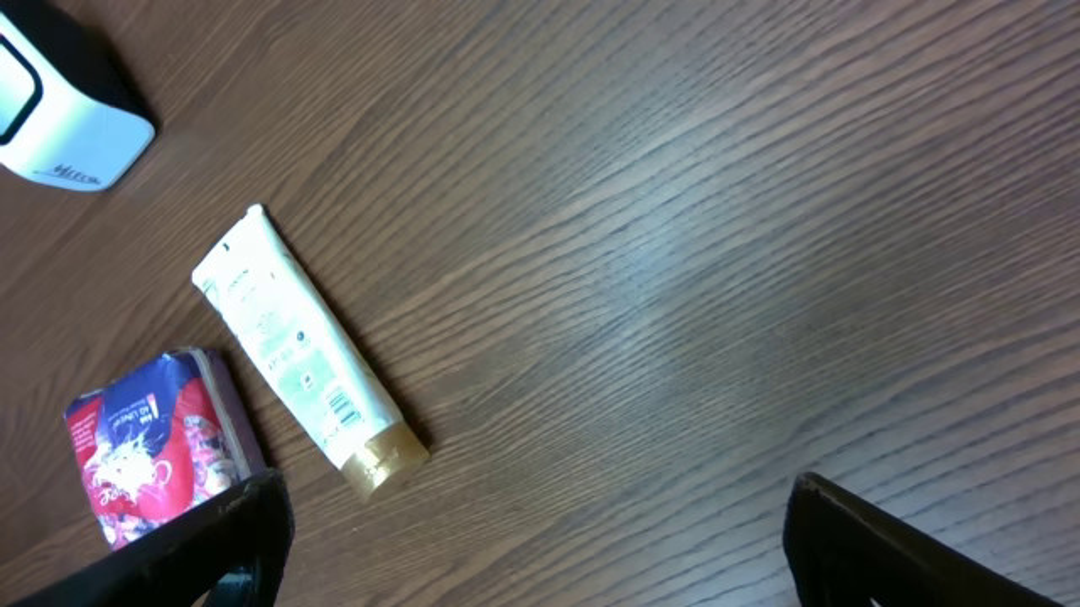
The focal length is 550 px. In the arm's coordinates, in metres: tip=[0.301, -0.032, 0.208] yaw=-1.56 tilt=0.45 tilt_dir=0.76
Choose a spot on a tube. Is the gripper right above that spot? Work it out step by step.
Tube: at (248, 277)
Spot straight below the gripper: (660, 326)
Offset right in the image ≈ -0.270 m
Offset up in the image ≈ 0.021 m
Image right, in the arm's axes = (cos(yaw), sin(yaw)) = (cos(-1.56), sin(-1.56)) = (0.011, -1.000)
Image up, in the arm's axes = (-sin(yaw), cos(yaw)) = (1.000, 0.011)
Move = offset right × image right + offset up × image up = -0.270 × (0.011, -1.000) + 0.021 × (1.000, 0.011) = (0.018, 0.270) m
Target = tip + move = (0.301, -0.032) + (0.018, 0.270) = (0.319, 0.238) m
Length of the move = √(0.018² + 0.270²) = 0.271 m
Lined up (within 0.02 m)? 0.271 ≥ 0.02, so no
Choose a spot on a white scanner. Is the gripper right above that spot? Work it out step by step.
White scanner: at (76, 128)
Spot straight below the gripper: (660, 326)
Offset right in the image ≈ -0.393 m
Offset up in the image ≈ 0.122 m
Image right, in the arm's axes = (cos(yaw), sin(yaw)) = (cos(-1.56), sin(-1.56)) = (0.011, -1.000)
Image up, in the arm's axes = (-sin(yaw), cos(yaw)) = (1.000, 0.011)
Move = offset right × image right + offset up × image up = -0.393 × (0.011, -1.000) + 0.122 × (1.000, 0.011) = (0.118, 0.394) m
Target = tip + move = (0.301, -0.032) + (0.118, 0.394) = (0.419, 0.362) m
Length of the move = √(0.118² + 0.394²) = 0.411 m
Lined up (within 0.02 m)? 0.411 ≥ 0.02, so no
